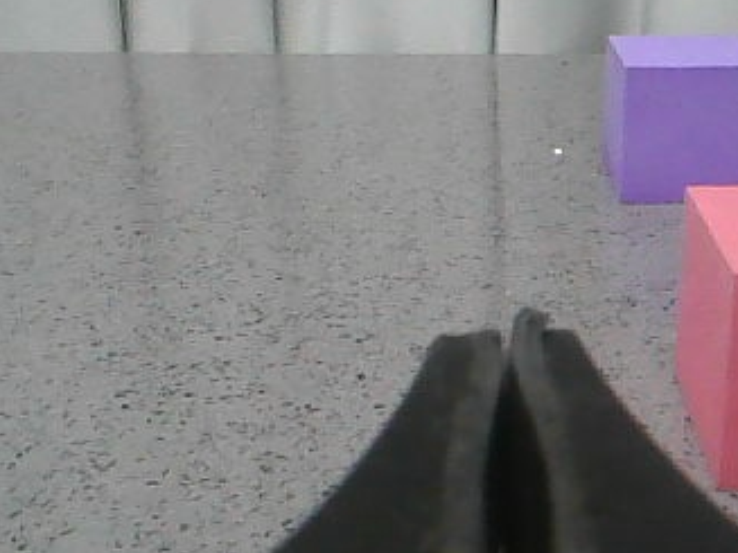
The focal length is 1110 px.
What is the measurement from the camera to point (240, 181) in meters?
0.51

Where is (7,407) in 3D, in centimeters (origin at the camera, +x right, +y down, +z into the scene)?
(-10.2, 3.6, 34.1)

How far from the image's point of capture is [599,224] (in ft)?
1.46

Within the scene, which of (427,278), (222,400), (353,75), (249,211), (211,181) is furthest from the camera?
(353,75)

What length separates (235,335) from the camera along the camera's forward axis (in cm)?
37.4

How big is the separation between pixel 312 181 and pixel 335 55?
0.23 m

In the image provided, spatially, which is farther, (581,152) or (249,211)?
(581,152)

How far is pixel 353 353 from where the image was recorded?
35.8 cm

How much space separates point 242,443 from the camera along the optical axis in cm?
31.6

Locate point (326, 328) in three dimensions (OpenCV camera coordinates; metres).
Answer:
(-0.014, 0.017, 0.374)

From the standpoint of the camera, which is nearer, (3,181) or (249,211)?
(249,211)

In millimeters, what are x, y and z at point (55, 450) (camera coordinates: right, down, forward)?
(-83, 45, 319)

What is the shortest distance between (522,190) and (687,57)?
92mm

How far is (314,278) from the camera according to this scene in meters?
0.41

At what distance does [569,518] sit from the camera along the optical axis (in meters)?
0.08

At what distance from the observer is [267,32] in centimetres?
70.2

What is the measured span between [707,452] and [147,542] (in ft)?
0.47

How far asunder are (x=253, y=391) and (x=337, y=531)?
10.46 inches

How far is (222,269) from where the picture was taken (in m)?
0.42

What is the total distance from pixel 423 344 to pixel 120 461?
0.324 feet

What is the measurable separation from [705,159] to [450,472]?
1.299 ft

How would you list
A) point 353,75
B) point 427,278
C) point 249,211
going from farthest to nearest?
point 353,75, point 249,211, point 427,278

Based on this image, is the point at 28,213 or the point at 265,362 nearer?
the point at 265,362
